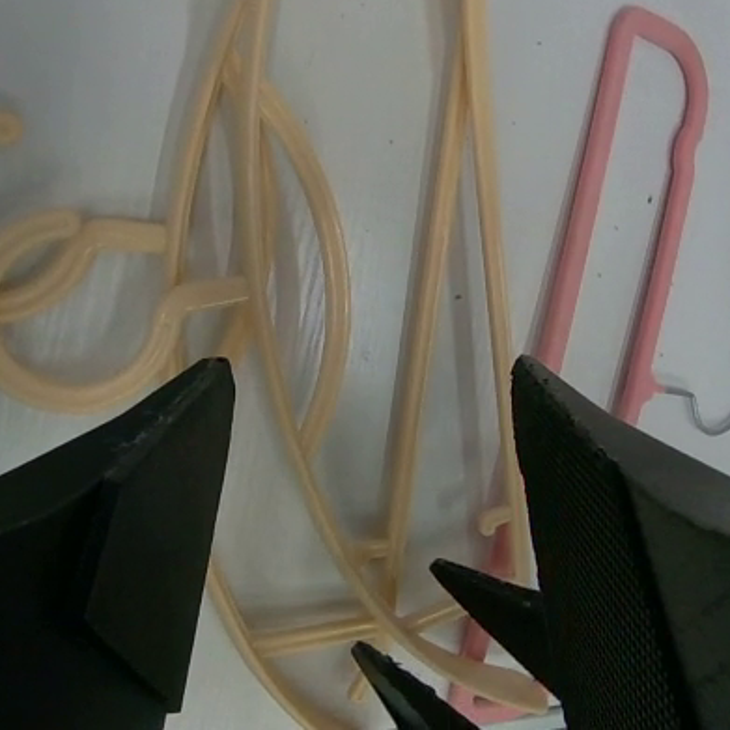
Q: Is the gripper to the left of the thin pink bar at x=635, y=25 in the image? True or false?
A: True.
Q: Would a 10 cm advance of the TCP along its approach vector fall short of the thin pink bar at x=635, y=25? True or false?
A: True.
